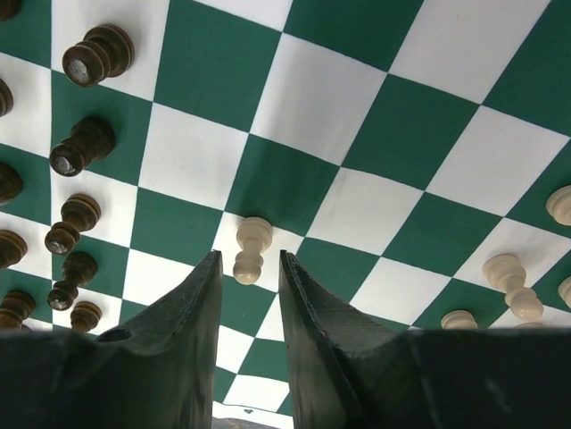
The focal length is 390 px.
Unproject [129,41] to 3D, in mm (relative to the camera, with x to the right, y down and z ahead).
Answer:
(-52, -58, 124)

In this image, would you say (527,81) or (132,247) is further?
(132,247)

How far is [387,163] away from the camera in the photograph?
0.495ft

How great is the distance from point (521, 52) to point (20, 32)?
166mm

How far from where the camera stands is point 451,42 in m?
0.127

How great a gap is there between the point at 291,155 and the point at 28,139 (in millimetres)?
105

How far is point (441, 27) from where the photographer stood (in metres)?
0.124

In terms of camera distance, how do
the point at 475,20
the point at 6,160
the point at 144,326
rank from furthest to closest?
the point at 6,160 > the point at 475,20 > the point at 144,326

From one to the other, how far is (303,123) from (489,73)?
6.3 centimetres

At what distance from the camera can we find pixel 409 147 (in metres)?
0.147

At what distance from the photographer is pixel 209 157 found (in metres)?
0.149

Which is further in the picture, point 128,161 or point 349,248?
point 349,248

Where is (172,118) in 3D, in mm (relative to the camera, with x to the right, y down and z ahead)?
(-42, -36, 140)

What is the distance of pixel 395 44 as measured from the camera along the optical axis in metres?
0.126

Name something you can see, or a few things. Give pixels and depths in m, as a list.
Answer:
- lone pale pawn (251, 249): 0.155 m

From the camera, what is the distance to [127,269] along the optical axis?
18.4cm

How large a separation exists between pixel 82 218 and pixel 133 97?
5.6 cm

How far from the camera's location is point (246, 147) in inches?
5.79
